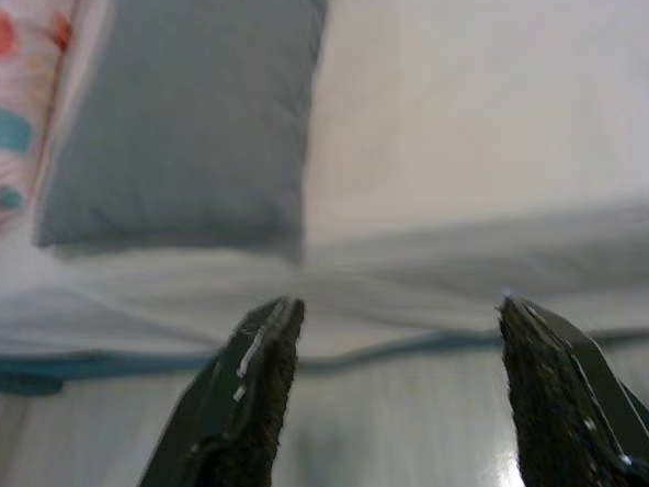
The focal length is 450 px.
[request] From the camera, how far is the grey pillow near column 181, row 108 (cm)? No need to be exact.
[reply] approx. 36 cm
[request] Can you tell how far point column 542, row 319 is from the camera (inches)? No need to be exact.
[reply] approx. 4 in
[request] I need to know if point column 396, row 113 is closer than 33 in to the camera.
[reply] yes
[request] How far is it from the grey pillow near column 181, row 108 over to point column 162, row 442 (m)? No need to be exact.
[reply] approx. 0.33 m
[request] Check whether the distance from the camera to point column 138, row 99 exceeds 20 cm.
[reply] yes
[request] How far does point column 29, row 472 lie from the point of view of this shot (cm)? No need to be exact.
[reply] approx. 87 cm
